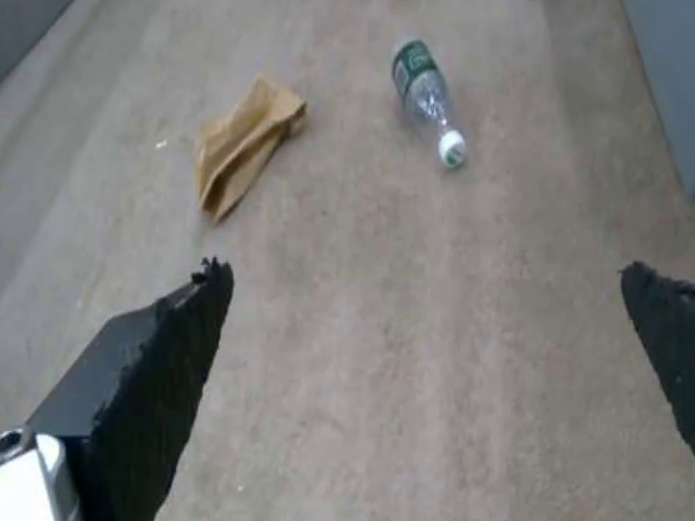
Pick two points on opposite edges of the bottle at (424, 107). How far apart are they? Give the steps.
Physical span ~ 5.5 cm
Opposite edges: (408, 114), (449, 98)
Apparent span = sqrt((449 - 408)**2 + (114 - 98)**2) = 44 px
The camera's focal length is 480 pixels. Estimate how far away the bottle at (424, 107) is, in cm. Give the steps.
Depth = focal length * physical span / apparent span = 480 * 5.5 / 44 = 60.0 cm
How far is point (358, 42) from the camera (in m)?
0.808
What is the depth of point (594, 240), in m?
0.511
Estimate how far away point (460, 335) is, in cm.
48.9
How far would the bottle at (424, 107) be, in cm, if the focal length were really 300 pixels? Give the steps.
Depth = focal length * physical span / apparent span = 300 * 5.5 / 44 = 37.5 cm
